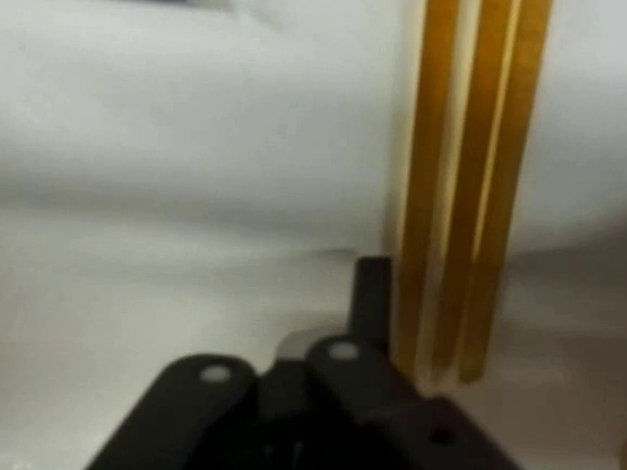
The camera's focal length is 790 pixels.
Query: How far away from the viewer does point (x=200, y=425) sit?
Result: approx. 4.2 inches
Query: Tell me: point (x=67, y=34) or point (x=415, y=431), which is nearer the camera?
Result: point (x=415, y=431)
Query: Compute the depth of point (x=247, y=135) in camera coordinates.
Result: approx. 5.8 inches
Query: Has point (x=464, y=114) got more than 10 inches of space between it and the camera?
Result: no
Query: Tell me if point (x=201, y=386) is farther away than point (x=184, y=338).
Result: no
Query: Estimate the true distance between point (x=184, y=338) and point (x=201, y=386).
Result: approx. 2.6 inches
